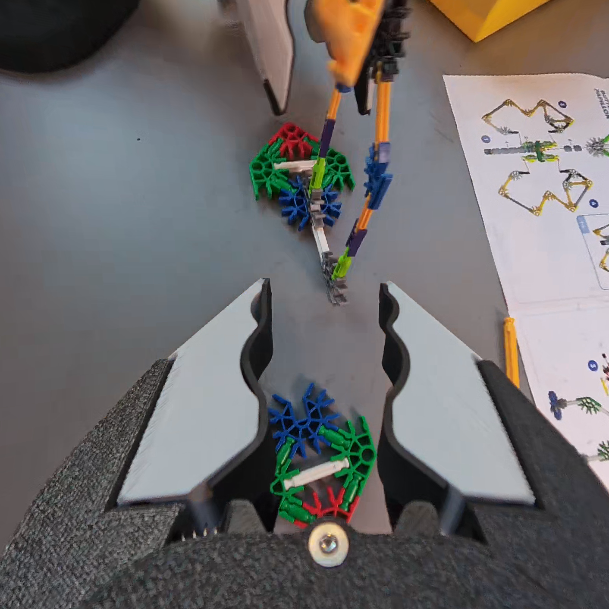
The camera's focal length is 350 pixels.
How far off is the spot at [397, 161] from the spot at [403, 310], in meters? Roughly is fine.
0.16
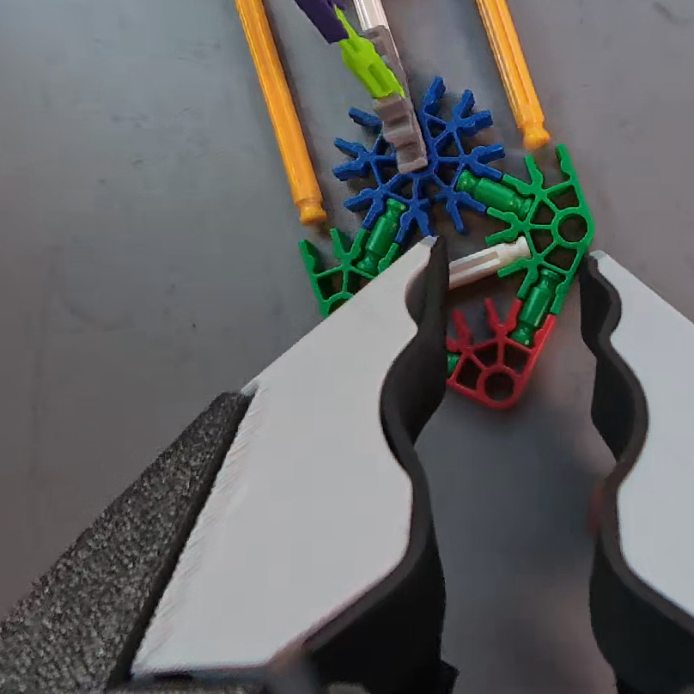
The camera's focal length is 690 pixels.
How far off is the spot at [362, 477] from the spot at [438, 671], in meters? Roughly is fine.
0.09
